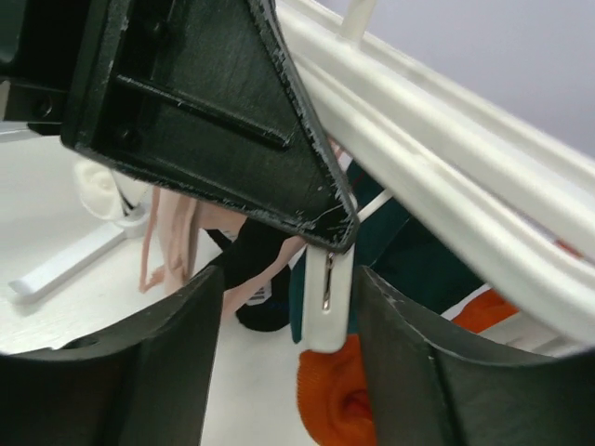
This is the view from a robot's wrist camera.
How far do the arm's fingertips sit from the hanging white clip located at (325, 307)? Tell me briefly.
Around 3.3 centimeters to the hanging white clip located at (325, 307).

